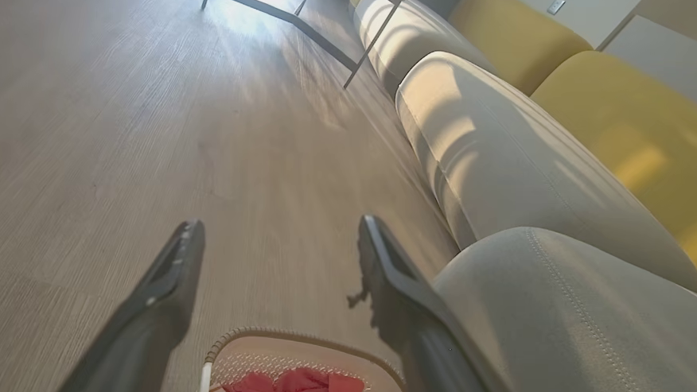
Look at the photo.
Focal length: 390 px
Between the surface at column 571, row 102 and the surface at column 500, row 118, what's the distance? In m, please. Approx. 0.79 m
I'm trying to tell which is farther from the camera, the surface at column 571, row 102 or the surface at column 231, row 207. The surface at column 571, row 102
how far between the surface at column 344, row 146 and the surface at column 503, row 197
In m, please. Approx. 0.52 m
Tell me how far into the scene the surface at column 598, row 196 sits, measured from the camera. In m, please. Approx. 1.04 m
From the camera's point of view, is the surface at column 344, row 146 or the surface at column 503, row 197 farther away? The surface at column 344, row 146
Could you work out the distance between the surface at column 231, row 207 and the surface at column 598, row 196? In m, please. Approx. 0.89 m
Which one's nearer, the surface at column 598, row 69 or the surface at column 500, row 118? The surface at column 500, row 118
